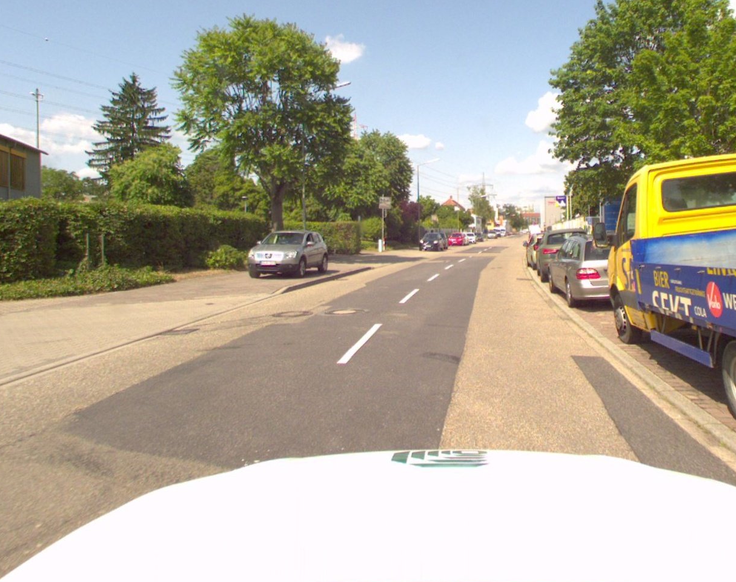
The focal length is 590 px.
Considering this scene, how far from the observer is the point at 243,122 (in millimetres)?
27036

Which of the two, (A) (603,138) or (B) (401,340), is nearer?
(B) (401,340)

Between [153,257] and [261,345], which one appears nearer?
[261,345]

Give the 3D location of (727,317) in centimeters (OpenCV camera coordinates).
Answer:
(269, 20, 415)

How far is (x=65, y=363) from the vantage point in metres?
8.32

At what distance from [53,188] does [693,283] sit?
252 ft

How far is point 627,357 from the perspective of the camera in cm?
702

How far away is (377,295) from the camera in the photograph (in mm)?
14693

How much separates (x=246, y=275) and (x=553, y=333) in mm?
14726

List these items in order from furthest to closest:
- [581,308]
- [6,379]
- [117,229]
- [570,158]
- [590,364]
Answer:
1. [570,158]
2. [117,229]
3. [581,308]
4. [6,379]
5. [590,364]

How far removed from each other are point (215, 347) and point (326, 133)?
67.8 ft

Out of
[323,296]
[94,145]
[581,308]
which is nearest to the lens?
[581,308]

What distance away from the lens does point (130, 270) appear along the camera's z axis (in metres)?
18.9

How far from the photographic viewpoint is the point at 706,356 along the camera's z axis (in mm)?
4953

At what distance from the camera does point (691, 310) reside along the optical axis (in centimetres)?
485

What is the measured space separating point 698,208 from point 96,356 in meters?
8.12

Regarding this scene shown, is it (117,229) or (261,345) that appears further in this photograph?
(117,229)

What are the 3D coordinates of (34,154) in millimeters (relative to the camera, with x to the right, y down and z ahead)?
(-21925, -9120, 41130)

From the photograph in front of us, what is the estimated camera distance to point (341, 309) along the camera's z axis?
12.2 m

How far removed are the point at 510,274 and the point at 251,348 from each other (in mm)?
14567

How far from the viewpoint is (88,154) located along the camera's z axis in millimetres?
68145

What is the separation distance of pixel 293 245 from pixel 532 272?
357 inches

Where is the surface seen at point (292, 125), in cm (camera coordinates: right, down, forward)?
(-353, -797, 2833)
